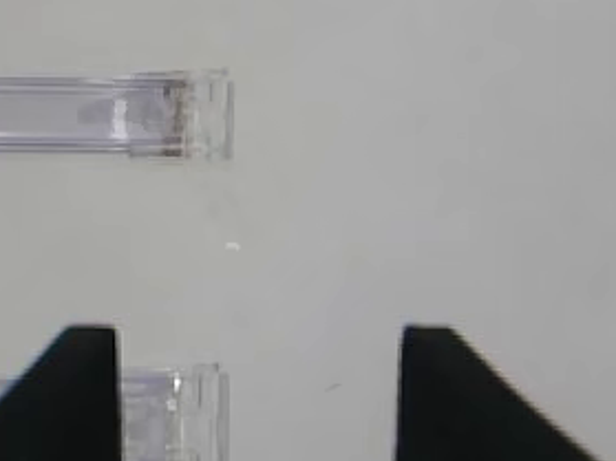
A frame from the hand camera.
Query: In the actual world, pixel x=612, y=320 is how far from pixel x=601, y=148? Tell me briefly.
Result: It comes to 7.4 cm.
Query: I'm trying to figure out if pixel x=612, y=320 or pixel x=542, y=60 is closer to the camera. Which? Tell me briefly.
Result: Pixel x=612, y=320 is closer.
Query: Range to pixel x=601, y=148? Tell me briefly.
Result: The camera is 41.0 cm from pixel x=601, y=148.
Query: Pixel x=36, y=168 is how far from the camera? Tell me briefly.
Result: The depth is 38.7 cm.
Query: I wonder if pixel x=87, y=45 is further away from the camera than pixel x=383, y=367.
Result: Yes.
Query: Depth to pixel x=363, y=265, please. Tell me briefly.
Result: It's about 37.3 cm away.
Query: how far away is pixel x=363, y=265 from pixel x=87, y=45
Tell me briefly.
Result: Somewhere around 14.6 cm.
